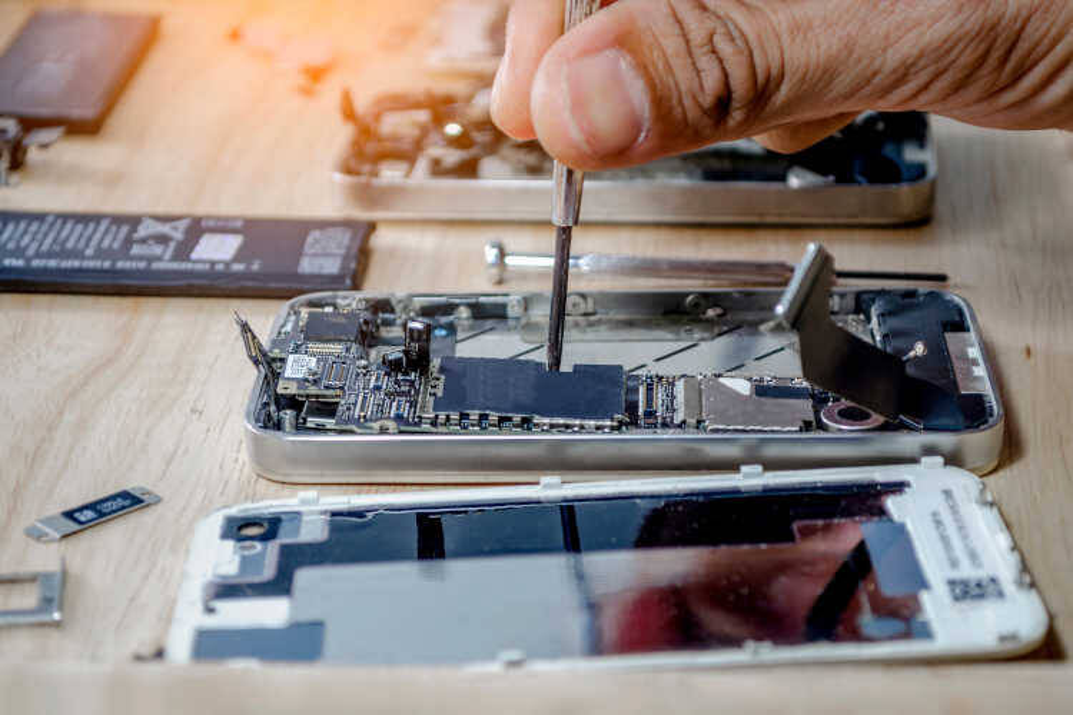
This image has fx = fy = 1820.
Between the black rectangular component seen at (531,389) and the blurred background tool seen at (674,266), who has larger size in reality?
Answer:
my pick is the blurred background tool
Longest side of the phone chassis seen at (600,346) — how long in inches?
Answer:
It's about 4.5 inches long.
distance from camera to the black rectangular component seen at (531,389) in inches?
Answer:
About 11.2 inches.
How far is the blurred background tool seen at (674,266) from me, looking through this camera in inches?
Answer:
It's about 12.6 inches away.
